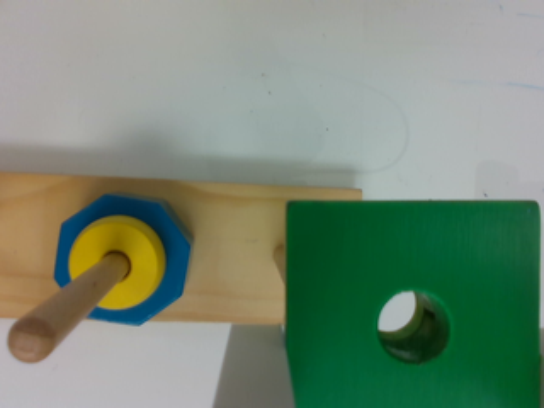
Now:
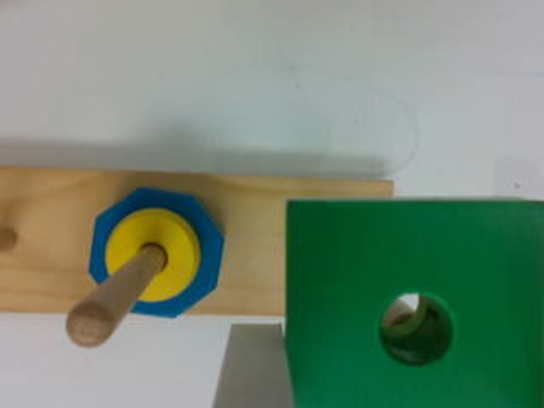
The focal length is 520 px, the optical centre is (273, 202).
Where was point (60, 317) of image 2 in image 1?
hidden
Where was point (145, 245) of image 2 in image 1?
[108, 253]
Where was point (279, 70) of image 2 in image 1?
[251, 78]
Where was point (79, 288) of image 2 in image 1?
[45, 293]
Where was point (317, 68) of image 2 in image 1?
[288, 77]
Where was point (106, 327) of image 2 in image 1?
[47, 343]
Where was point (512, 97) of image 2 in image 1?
[482, 108]
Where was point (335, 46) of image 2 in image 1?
[307, 55]
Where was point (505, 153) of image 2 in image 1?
[474, 164]
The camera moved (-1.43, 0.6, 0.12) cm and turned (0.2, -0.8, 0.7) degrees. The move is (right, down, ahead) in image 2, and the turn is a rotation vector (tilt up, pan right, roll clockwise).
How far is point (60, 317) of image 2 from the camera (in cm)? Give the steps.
In image 1: hidden, so can't triangulate
Estimated depth ≈ 33.1 cm
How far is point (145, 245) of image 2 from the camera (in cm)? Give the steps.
In image 1: (108, 253)
Lens distortion: small
Without the rotation = (108, 253) rotated by (-0.2, 0.8, -0.7) degrees = (117, 257)
Disparity in x = 117 - 145 = -28 px
Pixels from centre = 117 - 273 = -156 px
Depth = (focal length · move right - pixels from centre · move ahead) / disparity = (520 · (-1.43) - (-156) · 0.12) / (-28) = (-743.6 - (-18.72)) / (-28) = -724.88 / (-28) = 25.9 cm
